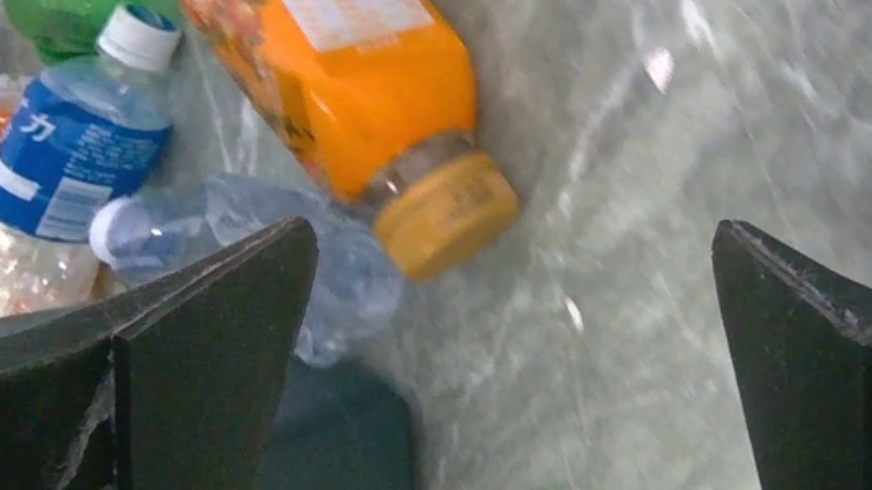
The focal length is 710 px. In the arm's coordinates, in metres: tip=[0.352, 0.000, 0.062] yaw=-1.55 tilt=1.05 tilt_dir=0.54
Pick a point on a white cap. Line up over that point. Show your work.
White cap: pixel (139, 38)
Spot straight below the gripper: (645, 216)
Error right in the picture: about -0.256 m
Error up in the picture: about 0.066 m
Picture right, in the arm's axes = (cos(yaw), sin(yaw)) = (cos(-1.55), sin(-1.55)) = (0.021, -1.000)
Picture up, in the arm's axes = (-sin(yaw), cos(yaw)) = (1.000, 0.021)
Move = error right * picture right + error up * picture up = -0.256 * (0.021, -1.000) + 0.066 * (1.000, 0.021) = (0.061, 0.257) m
Goal = tip + move = (0.352, 0.000) + (0.061, 0.257) = (0.413, 0.257) m
Distance to move = sqrt(0.061^2 + 0.257^2) = 0.264 m
Lined up before moving (within 0.02 m)? 0.264 >= 0.02, so no
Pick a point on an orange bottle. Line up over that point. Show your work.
Orange bottle: pixel (339, 49)
Spot straight below the gripper: (645, 216)
Error right in the picture: about -0.061 m
Error up in the picture: about 0.043 m
Picture right, in the arm's axes = (cos(yaw), sin(yaw)) = (cos(-1.55), sin(-1.55)) = (0.021, -1.000)
Picture up, in the arm's axes = (-sin(yaw), cos(yaw)) = (1.000, 0.021)
Move = error right * picture right + error up * picture up = -0.061 * (0.021, -1.000) + 0.043 * (1.000, 0.021) = (0.042, 0.062) m
Goal = tip + move = (0.352, 0.000) + (0.042, 0.062) = (0.394, 0.062) m
Distance to move = sqrt(0.042^2 + 0.062^2) = 0.075 m
Lined up before moving (within 0.02 m)? 0.075 >= 0.02, so no
